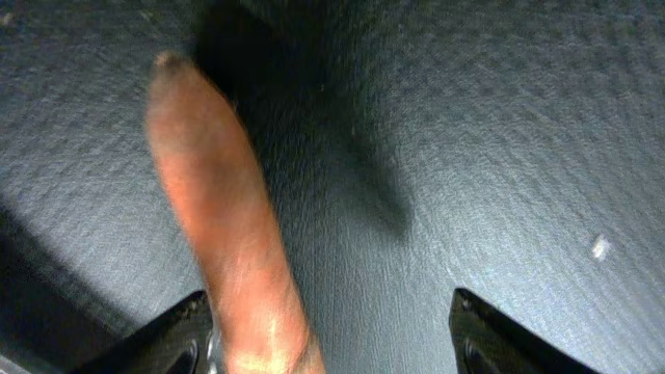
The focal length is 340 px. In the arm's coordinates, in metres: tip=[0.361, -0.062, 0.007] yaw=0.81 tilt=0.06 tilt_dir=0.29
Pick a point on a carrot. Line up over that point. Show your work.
Carrot: pixel (224, 229)
Going straight down, the gripper lands at: (327, 263)
Error right in the picture: about -0.024 m
Error up in the picture: about 0.030 m
Picture right, in the arm's axes = (cos(yaw), sin(yaw)) = (cos(0.81), sin(0.81)) = (0.689, 0.724)
Picture up, in the arm's axes = (-sin(yaw), cos(yaw)) = (-0.724, 0.689)
Move = error right * picture right + error up * picture up = -0.024 * (0.689, 0.724) + 0.030 * (-0.724, 0.689) = (-0.038, 0.003) m
New position = tip + move = (0.361, -0.062) + (-0.038, 0.003) = (0.323, -0.059) m
Distance to move = sqrt((-0.038)^2 + 0.003^2) = 0.038 m
Lined up to begin with (within 0.02 m)? 0.038 >= 0.02, so no
